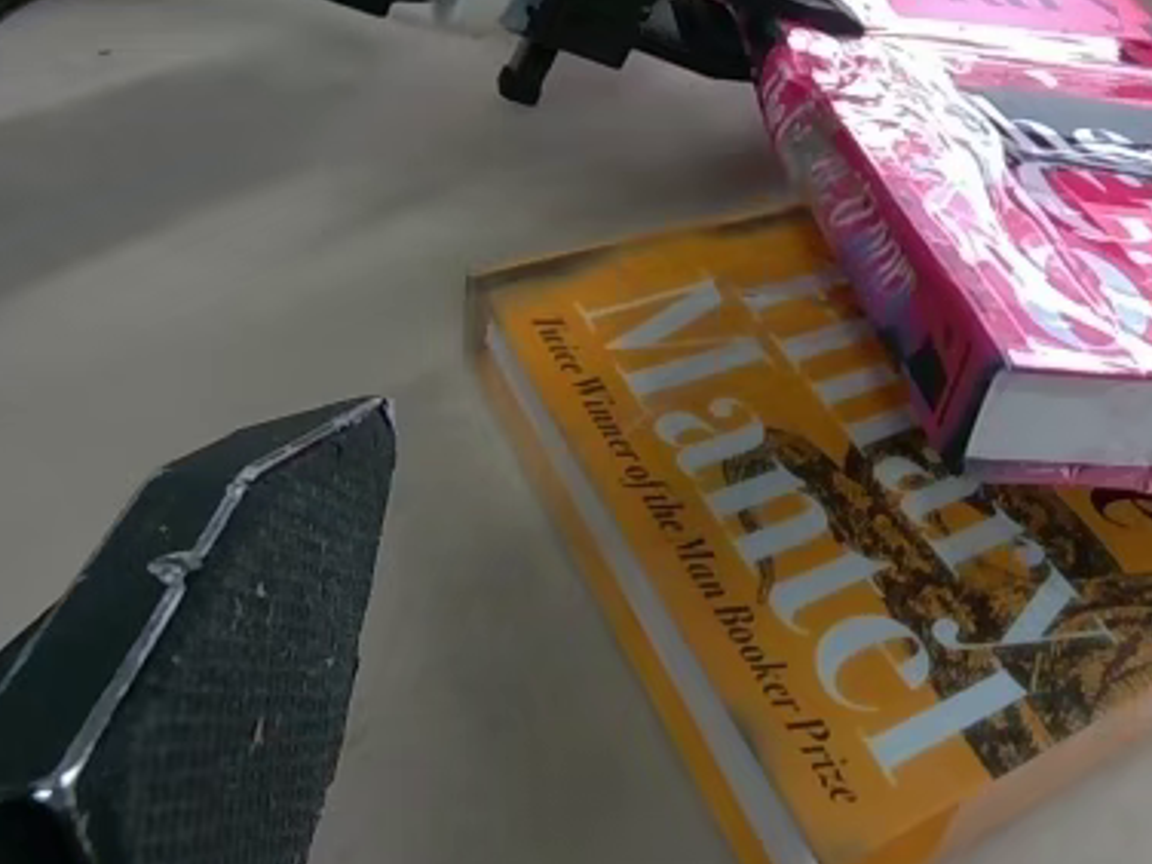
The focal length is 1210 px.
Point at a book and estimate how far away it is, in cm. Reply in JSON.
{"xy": [886, 651], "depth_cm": 21.3}
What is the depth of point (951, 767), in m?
0.200
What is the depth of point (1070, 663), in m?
0.218
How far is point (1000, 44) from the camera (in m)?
0.334
